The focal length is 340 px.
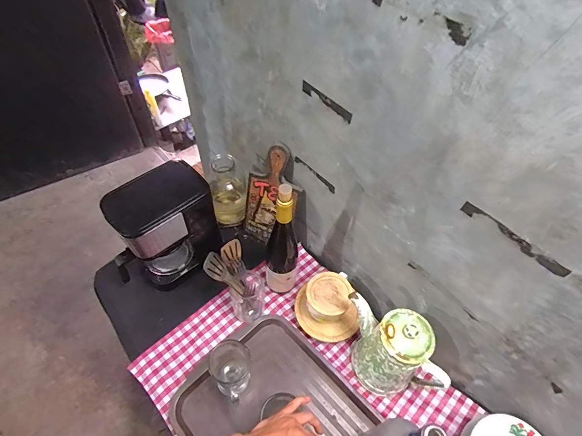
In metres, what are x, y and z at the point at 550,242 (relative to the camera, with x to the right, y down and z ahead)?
(0.322, 0.031, 0.424)

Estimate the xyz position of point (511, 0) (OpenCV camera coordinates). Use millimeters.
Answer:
(213, -210, 330)

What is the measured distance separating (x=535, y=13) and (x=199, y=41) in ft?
2.370

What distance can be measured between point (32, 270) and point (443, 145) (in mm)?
1655

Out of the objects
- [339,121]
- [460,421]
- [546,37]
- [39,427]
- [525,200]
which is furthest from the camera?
[39,427]

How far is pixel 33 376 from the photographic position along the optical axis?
1.242 m

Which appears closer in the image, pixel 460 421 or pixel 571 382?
pixel 571 382

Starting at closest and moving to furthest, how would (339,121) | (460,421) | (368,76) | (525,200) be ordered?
(525,200) < (368,76) < (339,121) < (460,421)

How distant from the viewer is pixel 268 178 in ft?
2.696

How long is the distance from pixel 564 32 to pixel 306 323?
65.5cm

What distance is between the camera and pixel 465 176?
469 mm

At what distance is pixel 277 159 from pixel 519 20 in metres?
0.513

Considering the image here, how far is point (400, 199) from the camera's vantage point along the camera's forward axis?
0.589 m

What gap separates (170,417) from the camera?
0.673 m

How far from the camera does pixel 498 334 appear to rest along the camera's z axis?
1.867 feet

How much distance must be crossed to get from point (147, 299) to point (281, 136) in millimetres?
481

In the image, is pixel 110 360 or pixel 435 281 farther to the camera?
pixel 110 360

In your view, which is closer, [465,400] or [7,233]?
[465,400]

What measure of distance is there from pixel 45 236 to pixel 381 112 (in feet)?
5.314

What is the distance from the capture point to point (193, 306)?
0.819 metres

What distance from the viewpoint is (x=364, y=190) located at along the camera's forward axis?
0.650 metres

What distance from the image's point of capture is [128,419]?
122.4 centimetres

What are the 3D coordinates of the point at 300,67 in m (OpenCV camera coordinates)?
(0.017, -0.268, 0.606)
